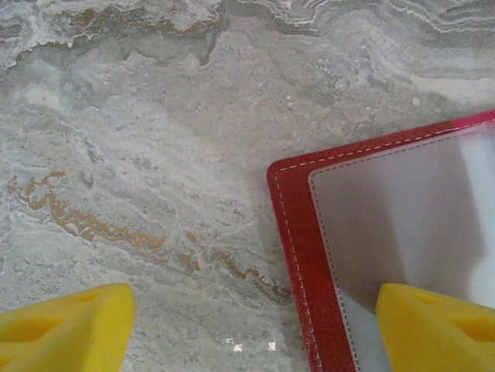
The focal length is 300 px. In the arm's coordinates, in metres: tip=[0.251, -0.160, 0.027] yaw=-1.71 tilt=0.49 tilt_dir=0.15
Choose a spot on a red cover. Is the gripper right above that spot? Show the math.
Red cover: at (317, 296)
Spot straight below the gripper: (261, 287)
Offset right in the picture ≈ 0.019 m
Offset up in the picture ≈ -0.001 m
Picture right, in the arm's axes = (cos(yaw), sin(yaw)) = (cos(-1.71), sin(-1.71)) = (-0.139, -0.990)
Picture up, in the arm's axes = (-sin(yaw), cos(yaw)) = (0.990, -0.139)
Move = offset right × picture right + offset up × picture up = 0.019 × (-0.139, -0.990) + (-0.001) × (0.990, -0.139) = (-0.004, -0.019) m
New position = tip + move = (0.251, -0.160) + (-0.004, -0.019) = (0.247, -0.179) m
Length of the move = √((-0.004)² + (-0.019)²) = 0.019 m
Lined up (within 0.02 m)? 0.019 < 0.02, so yes
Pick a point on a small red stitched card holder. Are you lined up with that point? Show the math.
Small red stitched card holder: at (396, 208)
Spot straight below the gripper: (261, 287)
Offset right in the picture ≈ 0.045 m
Offset up in the picture ≈ 0.027 m
Picture right, in the arm's axes = (cos(yaw), sin(yaw)) = (cos(-1.71), sin(-1.71)) = (-0.139, -0.990)
Picture up, in the arm's axes = (-sin(yaw), cos(yaw)) = (0.990, -0.139)
Move = offset right × picture right + offset up × picture up = 0.045 × (-0.139, -0.990) + 0.027 × (0.990, -0.139) = (0.020, -0.048) m
New position = tip + move = (0.251, -0.160) + (0.020, -0.048) = (0.271, -0.208) m
Length of the move = √(0.020² + (-0.048)²) = 0.052 m
Lined up (within 0.02 m)? 0.052 ≥ 0.02, so no
